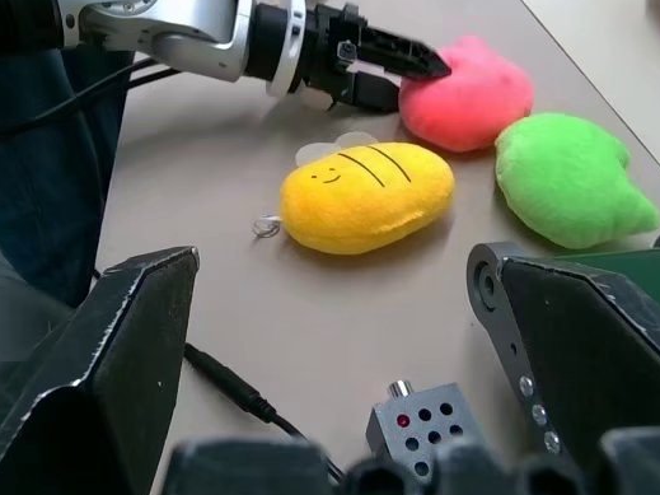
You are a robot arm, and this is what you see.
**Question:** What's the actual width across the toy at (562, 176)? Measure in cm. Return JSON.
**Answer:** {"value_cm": 7.9}

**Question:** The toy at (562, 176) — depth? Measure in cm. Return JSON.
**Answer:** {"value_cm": 29.1}

